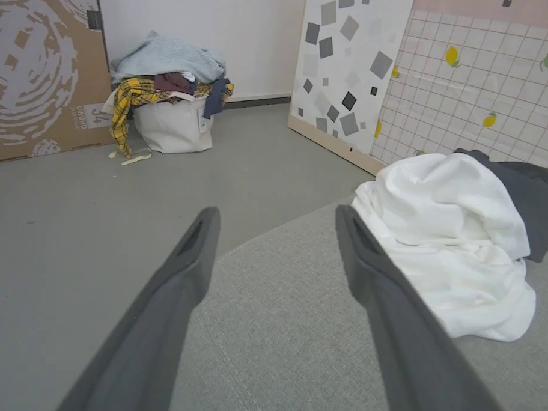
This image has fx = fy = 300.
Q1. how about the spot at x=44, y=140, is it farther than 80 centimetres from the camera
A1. Yes

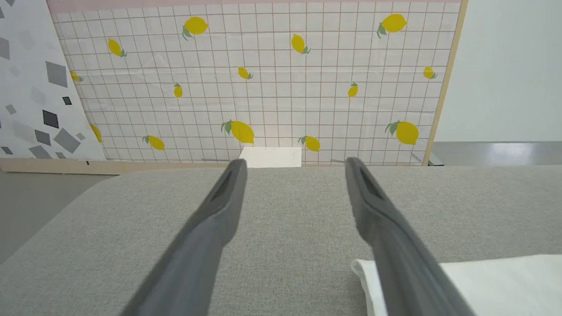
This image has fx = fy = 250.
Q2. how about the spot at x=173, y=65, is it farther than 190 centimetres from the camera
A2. No

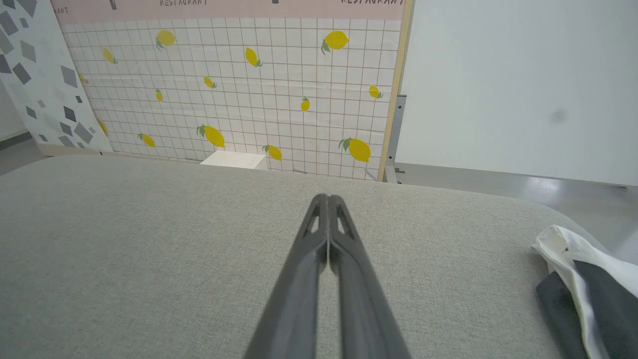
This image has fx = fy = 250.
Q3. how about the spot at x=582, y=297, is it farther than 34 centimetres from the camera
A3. No

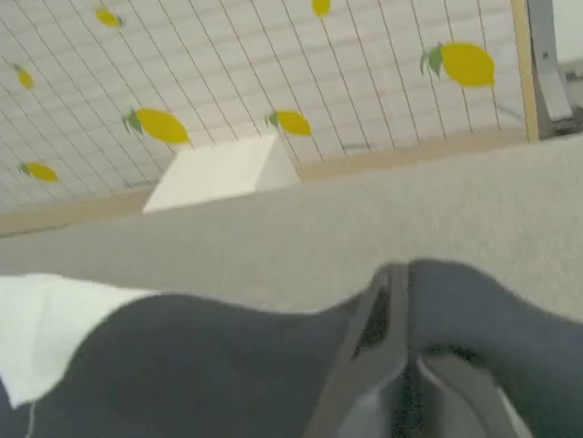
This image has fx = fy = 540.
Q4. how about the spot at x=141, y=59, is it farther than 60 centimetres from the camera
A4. Yes

